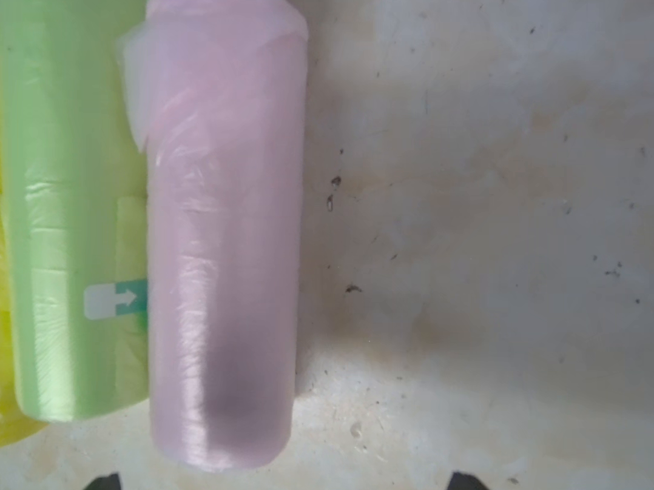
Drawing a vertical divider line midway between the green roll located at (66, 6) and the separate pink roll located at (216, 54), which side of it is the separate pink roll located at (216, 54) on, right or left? right
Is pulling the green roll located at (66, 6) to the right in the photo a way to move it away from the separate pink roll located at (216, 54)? no
